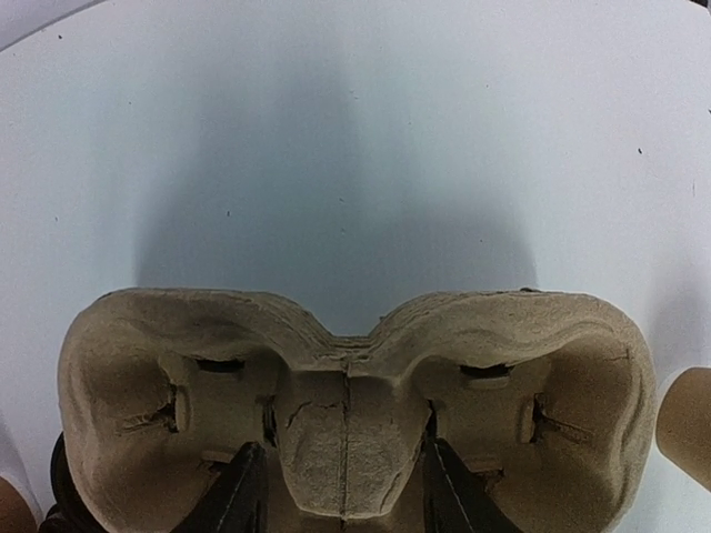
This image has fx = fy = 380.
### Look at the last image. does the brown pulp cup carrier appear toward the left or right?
right

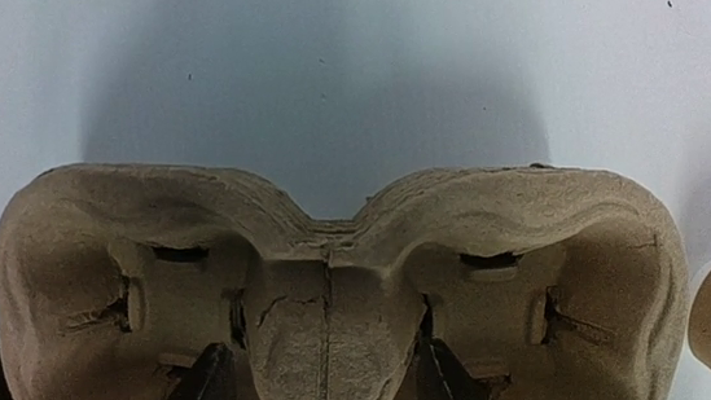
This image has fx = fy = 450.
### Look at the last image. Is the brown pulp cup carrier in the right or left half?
right

